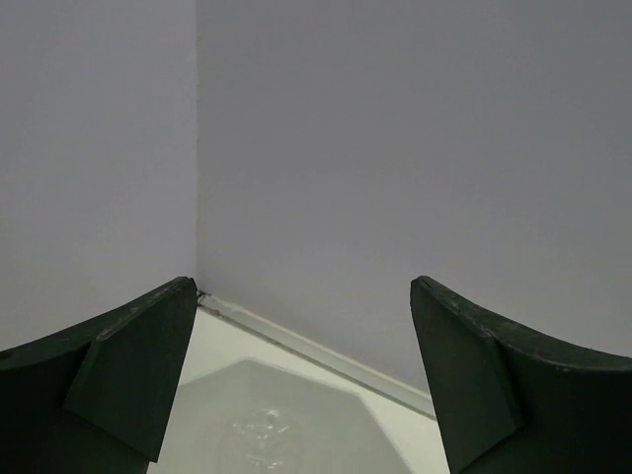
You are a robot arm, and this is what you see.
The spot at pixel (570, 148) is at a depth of 35.9 centimetres.
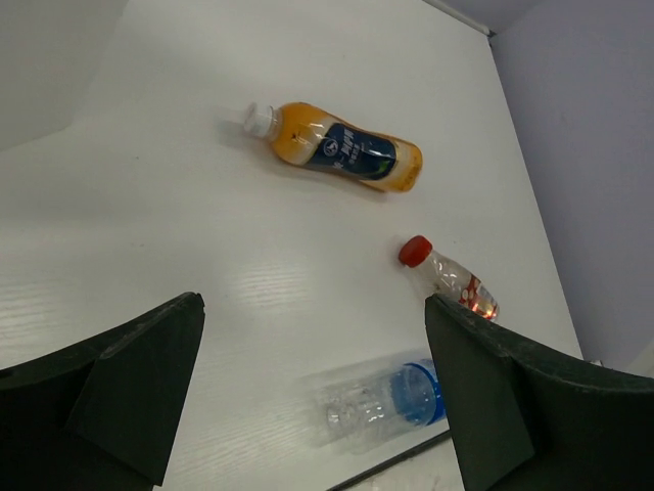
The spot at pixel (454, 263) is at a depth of 50.5 centimetres.
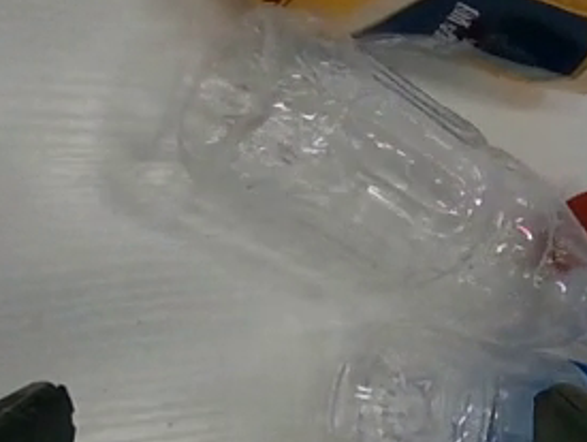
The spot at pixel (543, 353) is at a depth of 35.4 centimetres.
